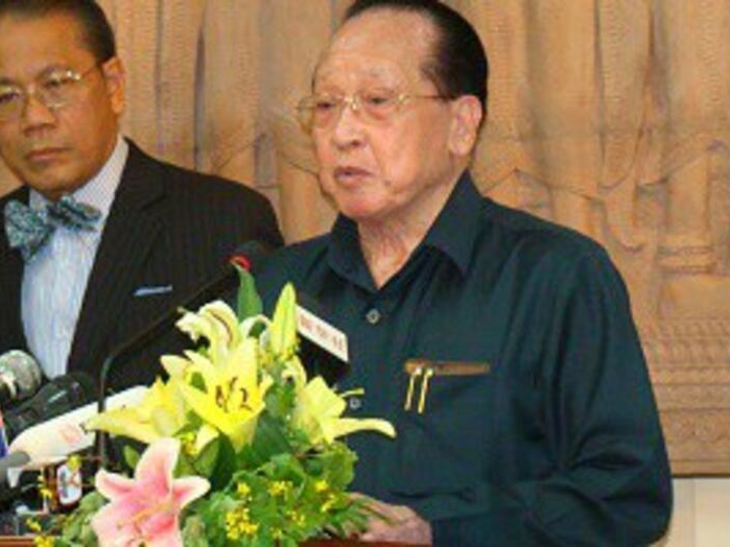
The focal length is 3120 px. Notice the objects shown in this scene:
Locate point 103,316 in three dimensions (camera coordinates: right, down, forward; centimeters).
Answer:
(-52, 9, 620)

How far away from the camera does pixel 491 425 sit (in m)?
4.68

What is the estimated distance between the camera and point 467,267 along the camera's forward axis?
16.1 ft

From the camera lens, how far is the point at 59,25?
648cm

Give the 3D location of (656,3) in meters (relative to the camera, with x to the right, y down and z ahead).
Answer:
(0.64, -0.59, 6.85)

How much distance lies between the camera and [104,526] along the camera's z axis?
3.44m

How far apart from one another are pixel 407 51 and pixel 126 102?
2312 mm

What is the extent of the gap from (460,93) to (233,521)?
191 centimetres

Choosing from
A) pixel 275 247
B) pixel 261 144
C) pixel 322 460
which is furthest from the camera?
pixel 261 144

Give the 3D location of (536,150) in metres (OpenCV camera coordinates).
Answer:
(0.38, -0.27, 6.92)

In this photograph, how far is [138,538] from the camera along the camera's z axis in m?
3.42

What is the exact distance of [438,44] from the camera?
5127mm

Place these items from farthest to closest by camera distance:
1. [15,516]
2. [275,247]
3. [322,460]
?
1. [275,247]
2. [15,516]
3. [322,460]

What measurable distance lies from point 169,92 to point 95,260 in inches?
42.7

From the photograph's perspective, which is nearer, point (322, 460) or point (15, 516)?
point (322, 460)

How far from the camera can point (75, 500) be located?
3.84m

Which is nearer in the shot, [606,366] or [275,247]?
[606,366]

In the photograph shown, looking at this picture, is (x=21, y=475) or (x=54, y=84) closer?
(x=21, y=475)

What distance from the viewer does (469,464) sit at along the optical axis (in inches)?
183

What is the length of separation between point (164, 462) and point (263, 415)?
17 centimetres

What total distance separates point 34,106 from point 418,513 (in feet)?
7.66

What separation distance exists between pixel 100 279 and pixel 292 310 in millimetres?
2608

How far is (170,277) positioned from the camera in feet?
20.5
